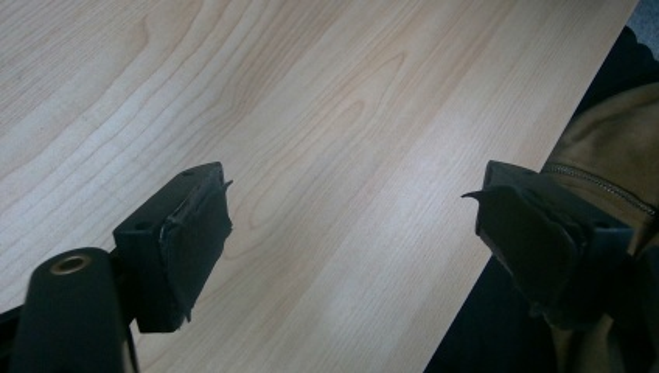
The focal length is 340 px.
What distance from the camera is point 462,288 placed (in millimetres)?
210

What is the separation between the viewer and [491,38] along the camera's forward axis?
0.24 meters

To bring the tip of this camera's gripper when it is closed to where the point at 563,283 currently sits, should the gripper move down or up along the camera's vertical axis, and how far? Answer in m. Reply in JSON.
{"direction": "down", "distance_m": 0.025}

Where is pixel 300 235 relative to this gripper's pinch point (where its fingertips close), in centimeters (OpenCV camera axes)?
(-2.1, 3.3, 8.7)

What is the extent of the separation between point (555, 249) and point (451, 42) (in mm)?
206

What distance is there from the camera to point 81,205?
0.18m

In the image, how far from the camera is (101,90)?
7.38 inches

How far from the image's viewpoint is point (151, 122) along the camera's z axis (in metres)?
0.19

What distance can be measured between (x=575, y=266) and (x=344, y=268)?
14.0cm

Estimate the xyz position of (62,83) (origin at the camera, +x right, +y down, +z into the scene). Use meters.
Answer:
(-0.147, -0.057, 0.184)

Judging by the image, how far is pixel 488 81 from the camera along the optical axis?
0.782 feet

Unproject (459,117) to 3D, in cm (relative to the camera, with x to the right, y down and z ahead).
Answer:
(8.8, -4.7, 22.9)

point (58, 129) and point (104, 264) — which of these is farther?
point (58, 129)

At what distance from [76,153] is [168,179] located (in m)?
0.05

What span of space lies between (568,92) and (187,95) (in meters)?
0.27

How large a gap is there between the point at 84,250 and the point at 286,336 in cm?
13.4

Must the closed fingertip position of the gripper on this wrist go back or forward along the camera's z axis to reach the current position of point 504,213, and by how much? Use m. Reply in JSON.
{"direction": "back", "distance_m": 0.019}

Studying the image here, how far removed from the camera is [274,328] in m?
0.18

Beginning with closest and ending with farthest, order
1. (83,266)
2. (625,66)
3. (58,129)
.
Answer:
(83,266), (58,129), (625,66)

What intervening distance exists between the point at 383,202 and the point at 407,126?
0.05 metres

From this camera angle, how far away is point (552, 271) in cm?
7.2

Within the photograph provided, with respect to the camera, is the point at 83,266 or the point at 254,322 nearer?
the point at 83,266

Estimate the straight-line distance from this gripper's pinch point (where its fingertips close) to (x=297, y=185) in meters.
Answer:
0.10

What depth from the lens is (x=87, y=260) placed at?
7.0 cm

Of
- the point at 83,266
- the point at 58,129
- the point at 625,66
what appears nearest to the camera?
the point at 83,266

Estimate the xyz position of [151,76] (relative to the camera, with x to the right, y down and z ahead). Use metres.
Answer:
(-0.103, -0.064, 0.194)
